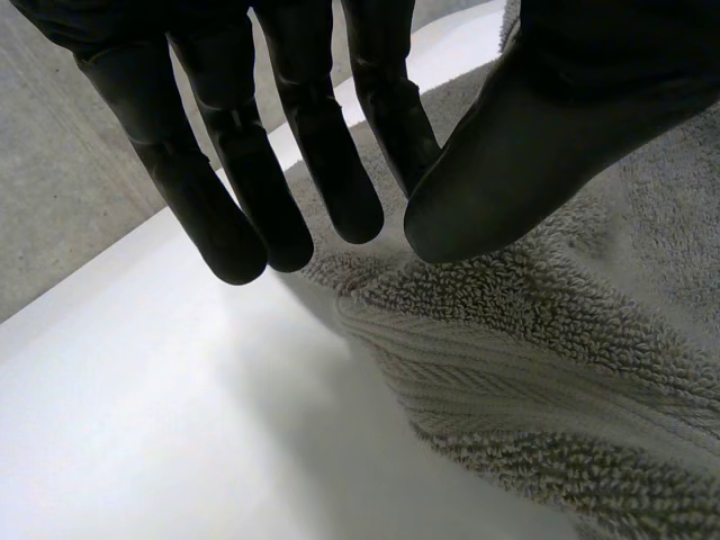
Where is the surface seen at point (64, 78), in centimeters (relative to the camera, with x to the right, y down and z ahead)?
(-36.6, -24.2, 54.0)

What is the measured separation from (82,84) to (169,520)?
0.562 meters

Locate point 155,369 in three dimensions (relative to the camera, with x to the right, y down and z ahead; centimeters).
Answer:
(-14.3, 6.7, 30.6)

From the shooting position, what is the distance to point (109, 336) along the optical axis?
374 mm

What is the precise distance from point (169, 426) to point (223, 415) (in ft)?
0.123

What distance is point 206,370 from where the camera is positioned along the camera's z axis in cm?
28.2

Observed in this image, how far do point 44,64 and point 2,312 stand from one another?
308mm

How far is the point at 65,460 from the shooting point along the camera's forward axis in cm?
26.6

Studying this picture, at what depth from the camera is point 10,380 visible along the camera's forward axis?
0.390 m

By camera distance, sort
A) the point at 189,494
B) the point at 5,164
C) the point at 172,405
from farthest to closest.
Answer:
the point at 5,164 > the point at 172,405 > the point at 189,494

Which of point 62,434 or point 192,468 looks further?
point 62,434

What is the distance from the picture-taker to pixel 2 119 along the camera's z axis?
0.513 meters

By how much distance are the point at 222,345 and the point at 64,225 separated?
41.5 cm

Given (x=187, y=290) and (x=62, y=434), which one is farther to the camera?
(x=187, y=290)

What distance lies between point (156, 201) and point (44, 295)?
0.186 metres

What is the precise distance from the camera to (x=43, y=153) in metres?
0.542

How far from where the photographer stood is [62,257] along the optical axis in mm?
575

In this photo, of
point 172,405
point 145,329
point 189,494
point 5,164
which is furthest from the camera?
point 5,164

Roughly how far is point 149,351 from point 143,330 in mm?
39

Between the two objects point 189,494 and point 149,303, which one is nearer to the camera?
point 189,494

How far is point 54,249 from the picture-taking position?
568 millimetres

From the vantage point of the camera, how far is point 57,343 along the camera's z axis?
410 millimetres

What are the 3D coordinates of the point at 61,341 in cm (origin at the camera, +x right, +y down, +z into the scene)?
(-28.2, 6.4, 41.1)
